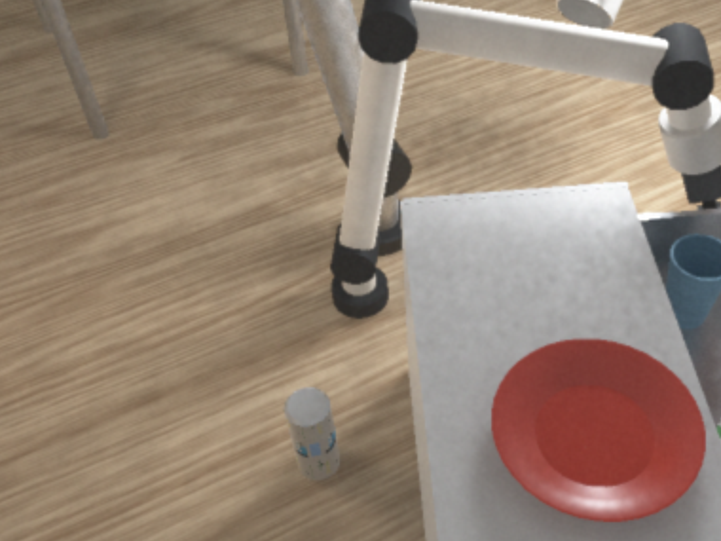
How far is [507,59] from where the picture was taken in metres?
0.900

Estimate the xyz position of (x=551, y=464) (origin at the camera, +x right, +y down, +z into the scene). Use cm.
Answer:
(15.9, 16.2, 70.6)

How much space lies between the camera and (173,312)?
1274 millimetres

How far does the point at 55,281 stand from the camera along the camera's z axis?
1331 mm

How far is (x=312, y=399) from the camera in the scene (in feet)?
3.256

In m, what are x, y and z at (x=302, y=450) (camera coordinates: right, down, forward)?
(-0.068, 0.213, 1.018)

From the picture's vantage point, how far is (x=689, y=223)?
3.133ft

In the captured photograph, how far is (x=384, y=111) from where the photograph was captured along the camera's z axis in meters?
0.980

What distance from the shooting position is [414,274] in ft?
2.838

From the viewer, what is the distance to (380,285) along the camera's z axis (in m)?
1.234

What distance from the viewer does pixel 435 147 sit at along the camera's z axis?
1.485 metres

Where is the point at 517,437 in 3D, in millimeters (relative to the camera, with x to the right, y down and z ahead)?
(132, 141, 716)
